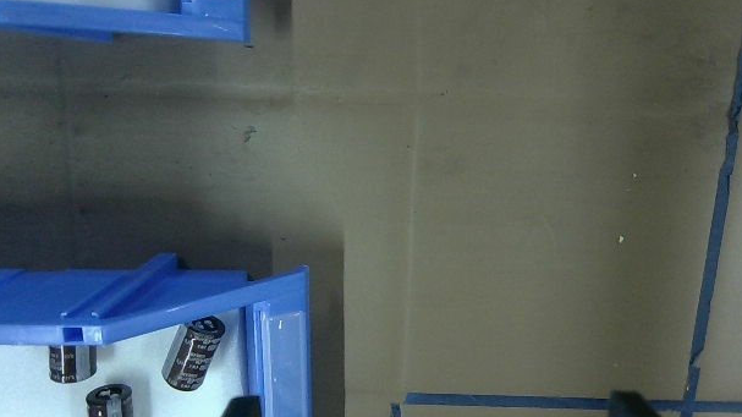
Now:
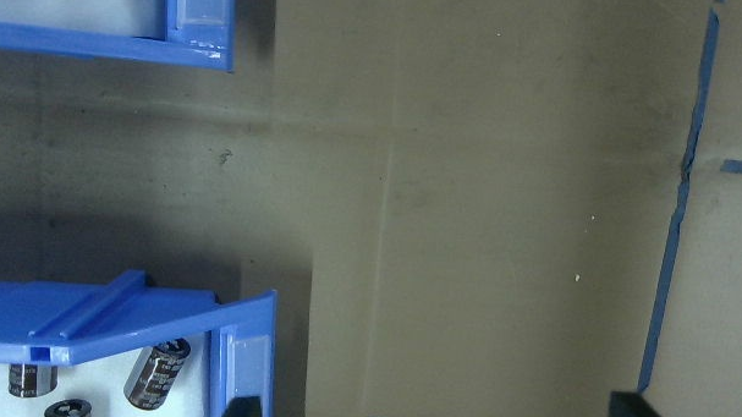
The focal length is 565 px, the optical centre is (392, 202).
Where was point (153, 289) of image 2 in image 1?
[185, 271]
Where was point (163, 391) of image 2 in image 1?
[200, 372]
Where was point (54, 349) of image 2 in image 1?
[86, 328]
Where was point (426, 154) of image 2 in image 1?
[453, 119]
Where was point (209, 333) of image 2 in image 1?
[243, 310]
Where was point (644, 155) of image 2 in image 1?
[687, 106]
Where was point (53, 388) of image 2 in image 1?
[92, 373]
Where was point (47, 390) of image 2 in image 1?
[87, 375]
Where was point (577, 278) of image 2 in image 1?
[621, 239]
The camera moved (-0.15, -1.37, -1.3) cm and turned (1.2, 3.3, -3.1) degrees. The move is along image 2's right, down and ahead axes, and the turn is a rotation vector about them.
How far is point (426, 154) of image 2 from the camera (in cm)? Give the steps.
Match in image 1: (453, 119)
Lens distortion: small
Without the rotation = (453, 119) rotated by (-1.2, -3.3, 3.1) degrees = (424, 134)
Disparity in y = 134 − 154 = -20 px
Pixels from centre = 134 − 202 = -68 px
Depth = (focal length × move down − pixels from centre × move ahead) ÷ disparity = (565 × (-1.37) − (-68) × (-1.3)) ÷ (-20) = (-774.05 − 88.4) ÷ (-20) = -862.45 ÷ (-20) = 43.1 cm
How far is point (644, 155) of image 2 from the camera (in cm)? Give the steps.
Match in image 1: (687, 106)
Lens distortion: small
Without the rotation = (687, 106) rotated by (-1.2, -3.3, 3.1) degrees = (650, 135)
Disparity in y = 135 − 155 = -20 px
Pixels from centre = 135 − 202 = -67 px
Depth = (focal length × move down − pixels from centre × move ahead) ÷ disparity = (565 × (-1.37) − (-67) × (-1.3)) ÷ (-20) = (-774.05 − 87.1) ÷ (-20) = -861.15 ÷ (-20) = 43.1 cm
